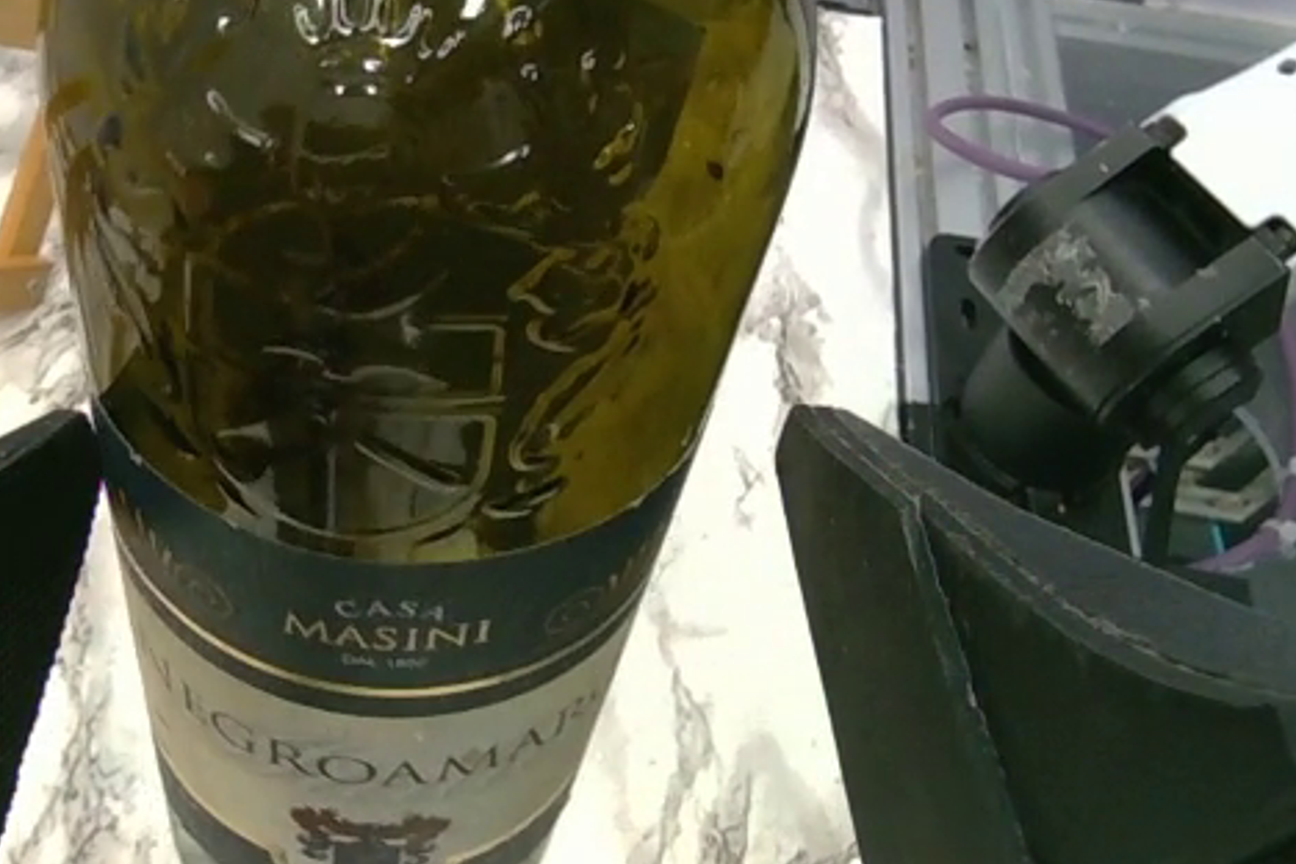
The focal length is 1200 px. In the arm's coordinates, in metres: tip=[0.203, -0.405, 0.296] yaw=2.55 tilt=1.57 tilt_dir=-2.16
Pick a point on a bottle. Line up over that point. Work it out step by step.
Bottle: pixel (430, 6)
Spot straight below the gripper: (437, 437)
Offset right in the image ≈ -0.002 m
Offset up in the image ≈ -0.013 m, ignoring height (the point only appears above the landing spot because of the viewpoint)
Image right, in the arm's axes = (cos(yaw), sin(yaw)) = (cos(2.55), sin(2.55)) = (-0.830, 0.558)
Image up, in the arm's axes = (-sin(yaw), cos(yaw)) = (-0.558, -0.830)
Move = offset right · image right + offset up · image up = -0.002 · (-0.830, 0.558) + (-0.013) · (-0.558, -0.830) = (0.009, 0.010) m
Goal = tip + move = (0.203, -0.405) + (0.009, 0.010) = (0.212, -0.395) m
Distance to move = √(0.009² + 0.010²) = 0.013 m
Lined up to begin with (within 0.02 m)? 0.013 < 0.02, so yes
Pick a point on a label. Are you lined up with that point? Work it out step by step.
Label: pixel (375, 693)
Spot straight below the gripper: (437, 437)
Offset right in the image ≈ -0.006 m
Offset up in the image ≈ -0.032 m
Image right, in the arm's axes = (cos(yaw), sin(yaw)) = (cos(2.55), sin(2.55)) = (-0.830, 0.558)
Image up, in the arm's axes = (-sin(yaw), cos(yaw)) = (-0.558, -0.830)
Move = offset right · image right + offset up · image up = -0.006 · (-0.830, 0.558) + (-0.032) · (-0.558, -0.830) = (0.023, 0.023) m
Goal = tip + move = (0.203, -0.405) + (0.023, 0.023) = (0.226, -0.382) m
Distance to move = √(0.023² + 0.023²) = 0.033 m
Lined up (within 0.02 m)? 0.033 ≥ 0.02, so no
